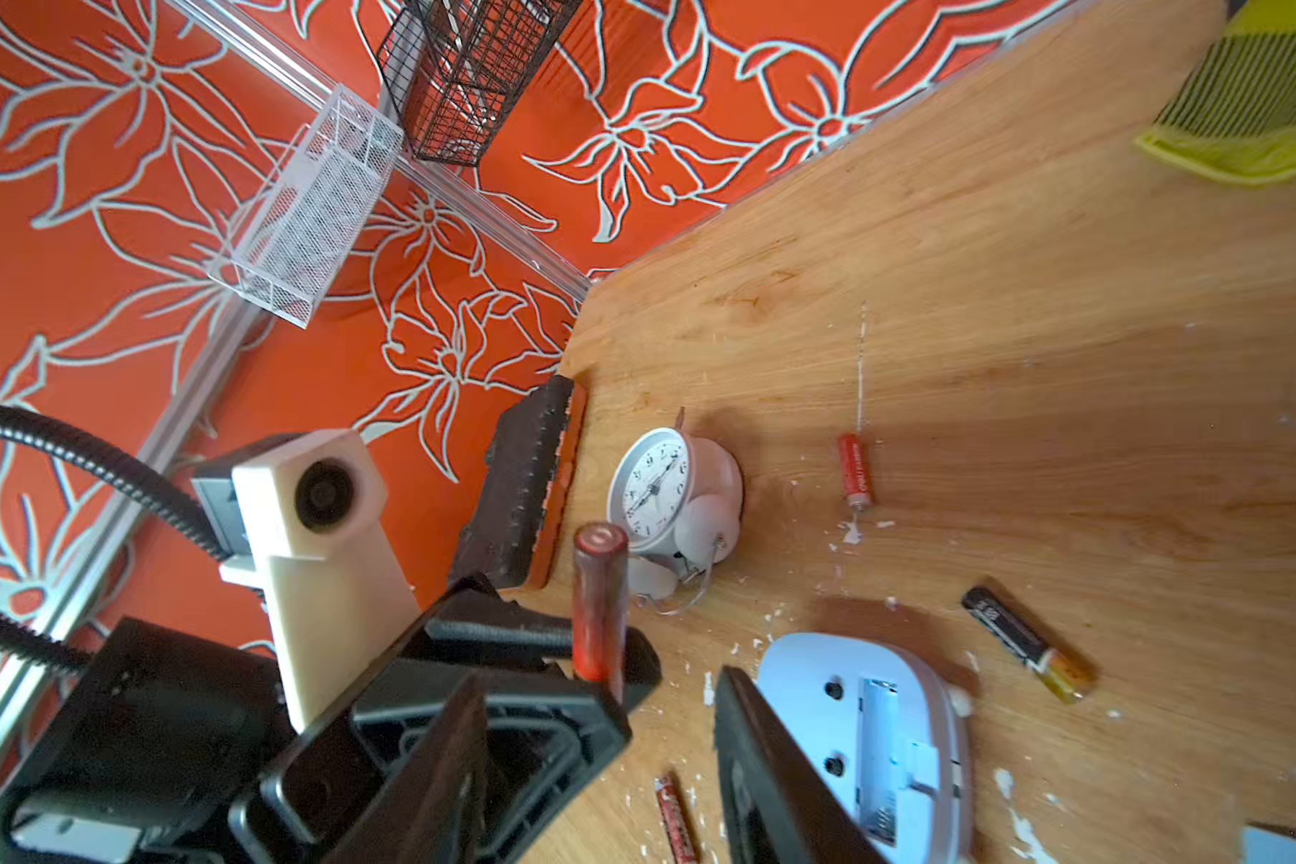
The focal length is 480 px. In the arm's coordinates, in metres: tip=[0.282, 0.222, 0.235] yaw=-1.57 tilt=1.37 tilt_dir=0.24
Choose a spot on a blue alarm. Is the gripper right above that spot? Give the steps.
Blue alarm: pixel (865, 718)
Where the gripper would land: (1026, 834)
Error right in the picture ≈ -0.033 m
Error up in the picture ≈ 0.040 m
Picture right, in the arm's axes = (cos(yaw), sin(yaw)) = (cos(-1.57), sin(-1.57)) = (0.001, -1.000)
Picture up, in the arm's axes = (-sin(yaw), cos(yaw)) = (1.000, 0.001)
Move = error right × picture right + error up × picture up = -0.033 × (0.001, -1.000) + 0.040 × (1.000, 0.001) = (0.040, 0.033) m
Target = tip + move = (0.282, 0.222) + (0.040, 0.033) = (0.322, 0.255) m
Length of the move = √(0.040² + 0.033²) = 0.052 m
Lined up (within 0.02 m)? 0.052 ≥ 0.02, so no
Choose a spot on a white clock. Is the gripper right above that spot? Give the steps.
White clock: pixel (656, 479)
Where the gripper would land: (1026, 834)
Error right in the picture ≈ -0.134 m
Error up in the picture ≈ 0.225 m
Picture right, in the arm's axes = (cos(yaw), sin(yaw)) = (cos(-1.57), sin(-1.57)) = (0.001, -1.000)
Picture up, in the arm's axes = (-sin(yaw), cos(yaw)) = (1.000, 0.001)
Move = error right × picture right + error up × picture up = -0.134 × (0.001, -1.000) + 0.225 × (1.000, 0.001) = (0.225, 0.134) m
Target = tip + move = (0.282, 0.222) + (0.225, 0.134) = (0.507, 0.356) m
Length of the move = √(0.225² + 0.134²) = 0.262 m
Lined up (within 0.02 m)? 0.262 ≥ 0.02, so no
